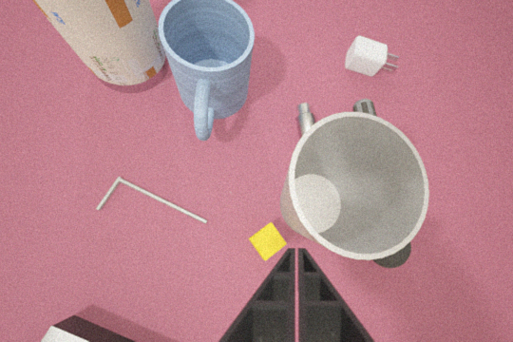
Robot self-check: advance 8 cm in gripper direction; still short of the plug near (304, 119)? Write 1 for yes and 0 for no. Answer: 1
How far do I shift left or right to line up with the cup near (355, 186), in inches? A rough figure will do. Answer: That's 2 in to the right.
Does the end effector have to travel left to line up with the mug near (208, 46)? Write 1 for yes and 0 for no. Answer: 1
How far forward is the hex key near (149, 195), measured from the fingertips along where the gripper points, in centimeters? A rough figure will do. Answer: About 12 cm, forward only.
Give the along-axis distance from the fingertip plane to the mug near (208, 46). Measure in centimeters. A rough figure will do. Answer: 17 cm forward.
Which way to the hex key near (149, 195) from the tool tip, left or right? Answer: Going by the photo, left.
